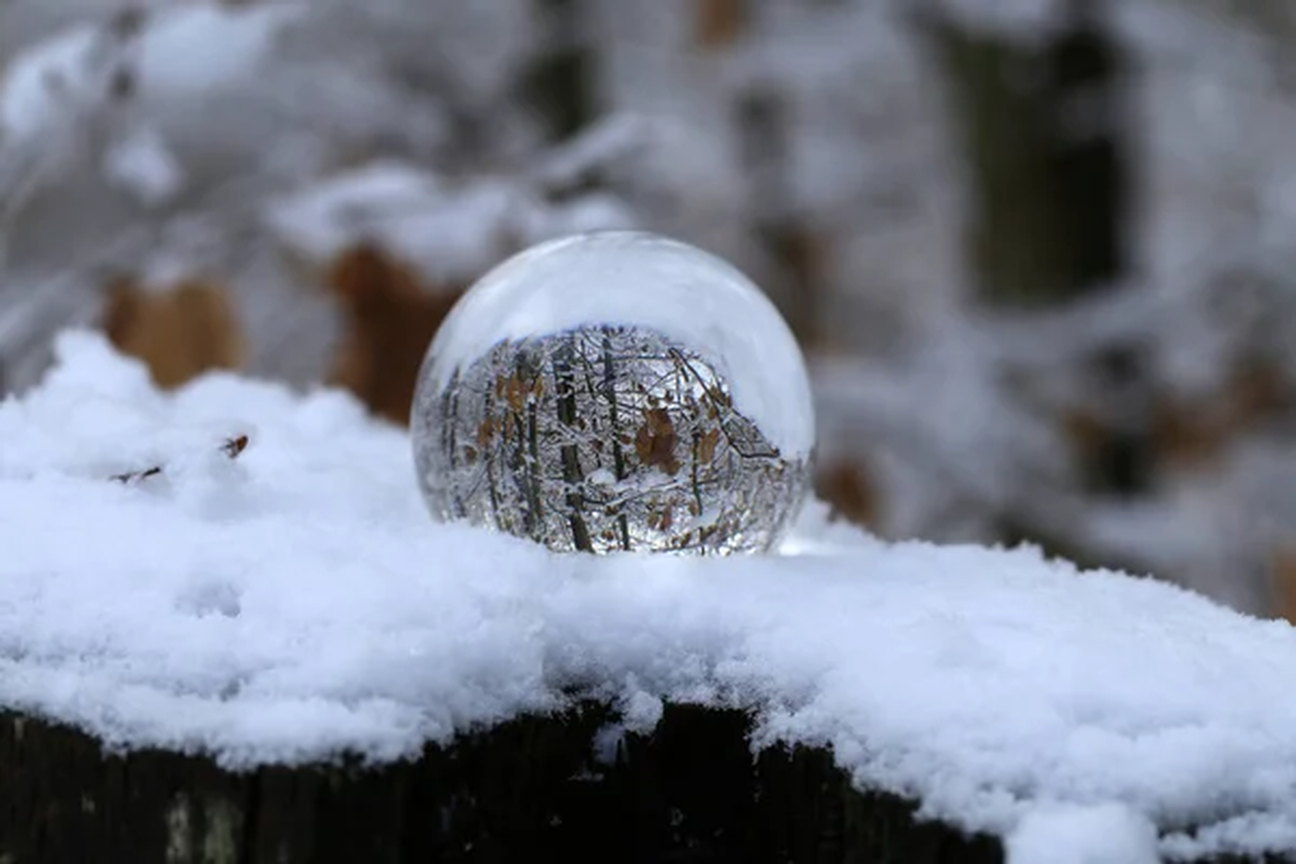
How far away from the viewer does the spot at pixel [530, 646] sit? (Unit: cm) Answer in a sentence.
Relative to the camera, the spot at pixel [530, 646] sits at a depth of 35.9 centimeters.
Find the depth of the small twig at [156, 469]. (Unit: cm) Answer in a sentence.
From the lens, the small twig at [156, 469] is about 41.7 centimeters away.
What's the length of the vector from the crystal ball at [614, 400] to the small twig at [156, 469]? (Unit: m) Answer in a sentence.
Measured in 3D, the distance from the crystal ball at [614, 400] to the small twig at [156, 469] is 0.092 meters.
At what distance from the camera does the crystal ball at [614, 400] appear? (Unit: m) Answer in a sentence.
The crystal ball at [614, 400] has a depth from the camera of 0.412 meters.
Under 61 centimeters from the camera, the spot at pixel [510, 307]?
yes
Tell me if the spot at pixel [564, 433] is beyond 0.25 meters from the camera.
yes
